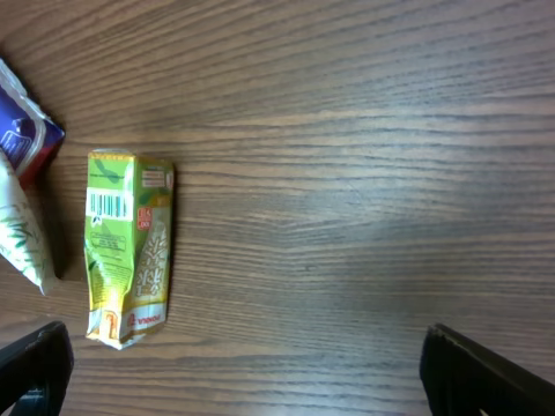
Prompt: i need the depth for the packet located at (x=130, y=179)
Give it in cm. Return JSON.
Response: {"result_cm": 24.4}

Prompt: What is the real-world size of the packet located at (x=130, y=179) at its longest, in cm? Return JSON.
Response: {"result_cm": 13.2}

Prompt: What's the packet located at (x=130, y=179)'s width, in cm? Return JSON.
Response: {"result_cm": 5.9}

